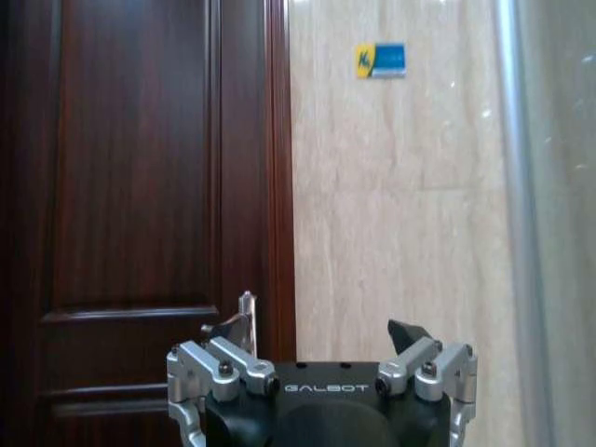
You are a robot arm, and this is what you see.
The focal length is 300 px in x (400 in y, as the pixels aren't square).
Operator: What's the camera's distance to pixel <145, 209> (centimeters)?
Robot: Approx. 66.3 cm.
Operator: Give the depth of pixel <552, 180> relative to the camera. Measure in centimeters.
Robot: Approx. 58.8 cm.
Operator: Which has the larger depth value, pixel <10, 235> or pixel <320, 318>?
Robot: Pixel <10, 235>.
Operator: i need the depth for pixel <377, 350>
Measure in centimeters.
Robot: Approx. 57.2 cm.
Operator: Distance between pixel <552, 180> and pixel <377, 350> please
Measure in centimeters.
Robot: Approx. 43.0 cm.
